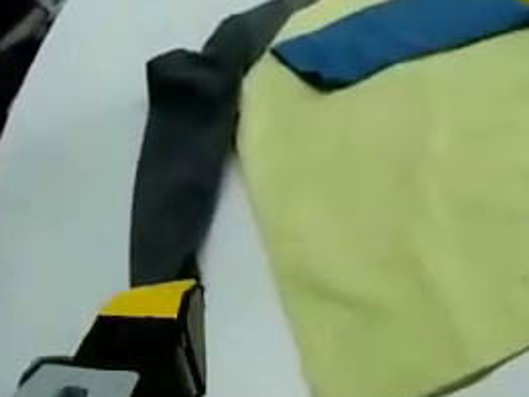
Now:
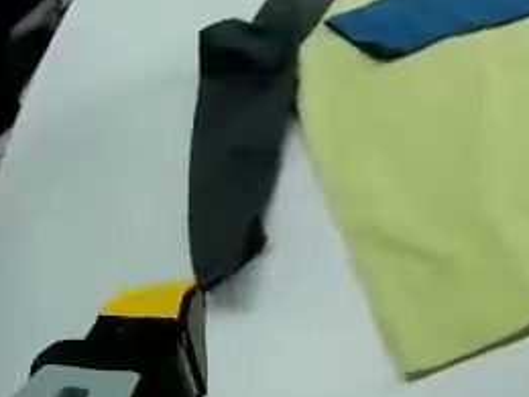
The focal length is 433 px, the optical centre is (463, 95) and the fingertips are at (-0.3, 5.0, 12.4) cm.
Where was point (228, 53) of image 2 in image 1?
[175, 85]
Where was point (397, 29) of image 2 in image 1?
[343, 57]
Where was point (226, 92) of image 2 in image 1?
[171, 125]
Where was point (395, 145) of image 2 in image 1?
[339, 178]
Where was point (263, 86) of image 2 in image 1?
[207, 119]
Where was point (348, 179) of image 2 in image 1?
[283, 218]
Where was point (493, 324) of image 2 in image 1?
[420, 377]
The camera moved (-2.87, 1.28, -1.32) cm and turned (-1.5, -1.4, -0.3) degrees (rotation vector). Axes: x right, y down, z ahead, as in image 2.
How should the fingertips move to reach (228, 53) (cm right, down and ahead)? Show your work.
Match in image 1: (175, 85)
Lens distortion: too large to triangulate
Depth ~ 29.7 cm
Right of the camera ~ -18.1 cm
Down from the camera ~ -3.2 cm
From the fingertips = (right, down, depth) - fingertips = (-18.1, -3.2, 29.7) - (-0.3, 5.0, 12.4) = (-17.8, -8.2, 17.3) cm
Would closing now pinch that exact spot? no
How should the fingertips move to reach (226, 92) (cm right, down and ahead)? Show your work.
Match in image 1: (171, 125)
Lens distortion: too large to triangulate
Depth ~ 28.3 cm
Right of the camera ~ -17.3 cm
Down from the camera ~ -0.2 cm
From the fingertips = (right, down, depth) - fingertips = (-17.3, -0.2, 28.3) - (-0.3, 5.0, 12.4) = (-17.0, -5.2, 15.9) cm
Would closing now pinch that exact spot? no
